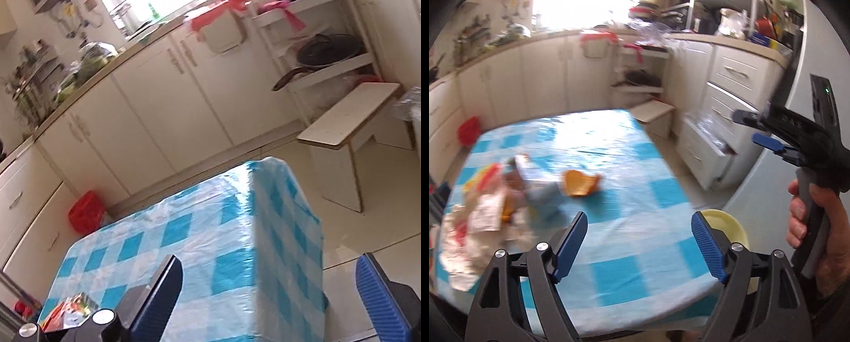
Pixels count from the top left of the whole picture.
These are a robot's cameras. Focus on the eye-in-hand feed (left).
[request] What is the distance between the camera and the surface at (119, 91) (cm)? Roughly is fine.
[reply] 140 cm
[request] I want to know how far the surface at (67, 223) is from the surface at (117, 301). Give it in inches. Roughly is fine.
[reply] 59 in
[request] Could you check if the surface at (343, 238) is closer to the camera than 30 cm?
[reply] nope
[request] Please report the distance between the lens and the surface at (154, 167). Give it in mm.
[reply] 1624 mm
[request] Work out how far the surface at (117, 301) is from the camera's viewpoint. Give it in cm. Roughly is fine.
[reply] 39 cm
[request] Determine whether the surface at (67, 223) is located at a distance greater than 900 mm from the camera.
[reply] yep
